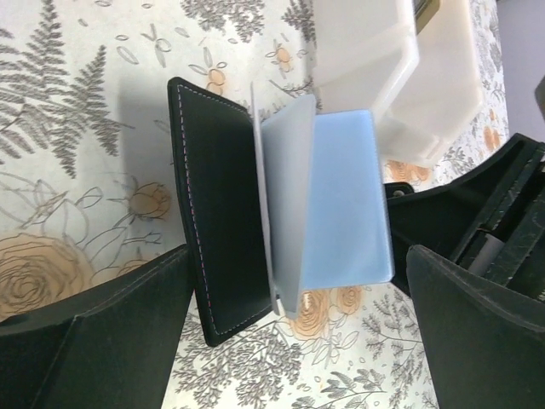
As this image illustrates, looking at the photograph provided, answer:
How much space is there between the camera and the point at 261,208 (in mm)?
176

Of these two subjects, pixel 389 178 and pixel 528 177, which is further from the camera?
pixel 389 178

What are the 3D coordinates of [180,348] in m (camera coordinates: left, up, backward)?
(0.042, -0.066, -0.173)

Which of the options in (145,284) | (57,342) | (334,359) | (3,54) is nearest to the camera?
(57,342)

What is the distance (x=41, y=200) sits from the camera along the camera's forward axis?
5.76 inches

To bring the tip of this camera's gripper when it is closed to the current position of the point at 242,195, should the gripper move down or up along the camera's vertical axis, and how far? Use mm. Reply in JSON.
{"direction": "up", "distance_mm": 24}

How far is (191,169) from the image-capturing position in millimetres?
140

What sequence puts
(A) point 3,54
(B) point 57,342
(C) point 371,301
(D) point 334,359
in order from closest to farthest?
(B) point 57,342, (A) point 3,54, (D) point 334,359, (C) point 371,301

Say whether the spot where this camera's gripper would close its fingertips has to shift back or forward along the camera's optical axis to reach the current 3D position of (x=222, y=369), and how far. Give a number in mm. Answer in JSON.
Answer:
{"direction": "forward", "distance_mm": 37}

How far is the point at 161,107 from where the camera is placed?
183 millimetres

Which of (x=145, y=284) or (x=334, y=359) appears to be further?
(x=334, y=359)

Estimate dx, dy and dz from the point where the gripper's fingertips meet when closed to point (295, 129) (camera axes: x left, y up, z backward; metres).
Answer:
(0.002, 0.054, -0.019)

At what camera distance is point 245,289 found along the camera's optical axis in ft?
0.53

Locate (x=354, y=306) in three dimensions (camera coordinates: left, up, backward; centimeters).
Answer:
(-6.0, -7.3, -25.9)

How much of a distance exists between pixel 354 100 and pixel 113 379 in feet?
0.64

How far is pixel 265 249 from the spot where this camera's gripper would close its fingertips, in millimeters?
33

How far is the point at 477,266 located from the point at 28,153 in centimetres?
20.3

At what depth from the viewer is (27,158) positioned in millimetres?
146

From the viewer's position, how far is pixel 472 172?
179 mm

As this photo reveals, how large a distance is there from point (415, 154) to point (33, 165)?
24.3 cm

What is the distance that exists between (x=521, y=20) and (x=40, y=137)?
0.83m

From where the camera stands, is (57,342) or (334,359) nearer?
(57,342)

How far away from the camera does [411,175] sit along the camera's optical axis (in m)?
0.34

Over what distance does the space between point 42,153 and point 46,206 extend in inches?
0.81

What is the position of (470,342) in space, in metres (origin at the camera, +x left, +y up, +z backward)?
(-0.052, -0.036, -0.090)

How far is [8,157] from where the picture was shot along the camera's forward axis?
14.2 cm

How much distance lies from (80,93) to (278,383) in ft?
0.57
